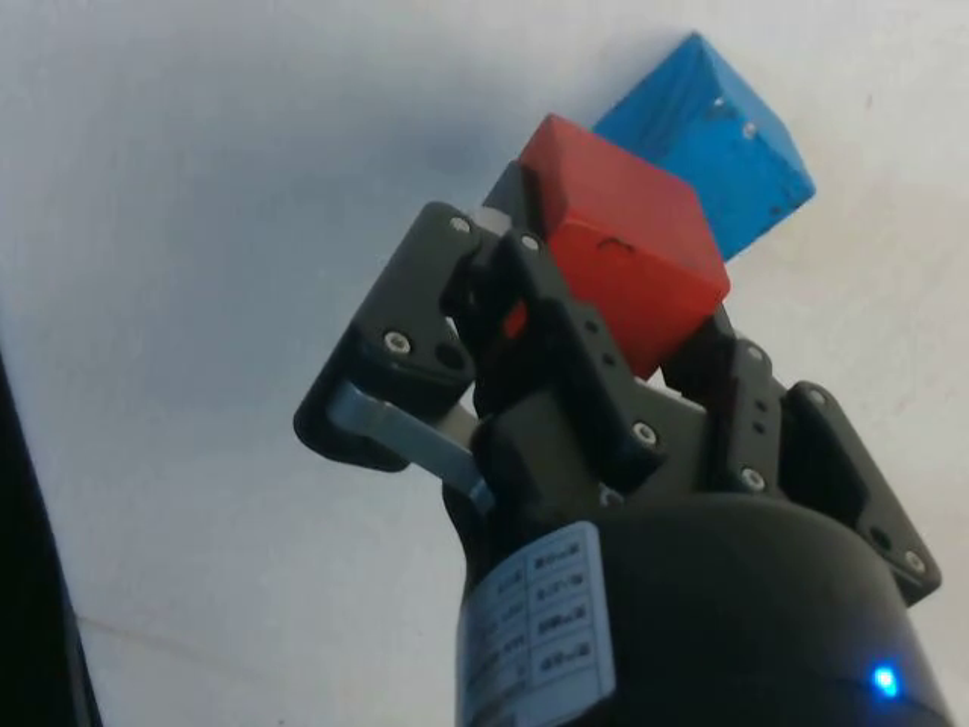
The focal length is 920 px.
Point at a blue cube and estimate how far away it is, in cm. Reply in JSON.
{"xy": [691, 117], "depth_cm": 28.1}
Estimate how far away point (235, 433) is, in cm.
44.0
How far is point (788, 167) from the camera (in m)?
0.29
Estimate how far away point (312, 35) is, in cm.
31.1
